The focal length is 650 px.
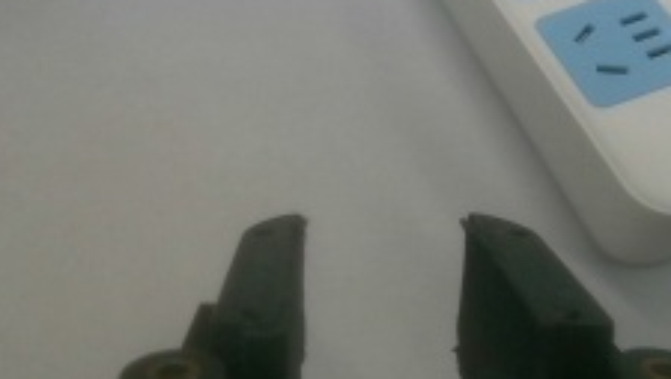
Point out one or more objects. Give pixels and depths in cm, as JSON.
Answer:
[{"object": "white power strip", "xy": [651, 58], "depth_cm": 17.0}]

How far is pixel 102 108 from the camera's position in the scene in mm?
217

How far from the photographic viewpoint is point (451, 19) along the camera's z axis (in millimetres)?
223

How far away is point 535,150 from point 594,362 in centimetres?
12.9

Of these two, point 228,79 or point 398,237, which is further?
point 228,79

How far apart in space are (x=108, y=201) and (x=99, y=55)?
0.203 feet

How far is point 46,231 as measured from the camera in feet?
0.634

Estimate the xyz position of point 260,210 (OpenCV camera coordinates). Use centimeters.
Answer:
(-2.2, 0.6, 19.1)

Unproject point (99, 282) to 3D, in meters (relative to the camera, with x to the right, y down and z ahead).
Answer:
(-0.067, 0.027, 0.183)

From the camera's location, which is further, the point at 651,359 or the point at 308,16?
the point at 308,16

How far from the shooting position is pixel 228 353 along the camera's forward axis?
0.239 ft

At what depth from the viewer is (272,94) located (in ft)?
0.700

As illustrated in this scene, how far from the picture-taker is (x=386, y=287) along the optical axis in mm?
175

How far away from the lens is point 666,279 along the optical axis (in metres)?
0.170

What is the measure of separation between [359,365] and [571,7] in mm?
113

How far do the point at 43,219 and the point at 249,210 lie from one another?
64 mm

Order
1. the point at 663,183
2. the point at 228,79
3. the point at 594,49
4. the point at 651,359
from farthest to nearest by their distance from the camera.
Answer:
the point at 228,79
the point at 594,49
the point at 663,183
the point at 651,359

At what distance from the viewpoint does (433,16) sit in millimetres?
225
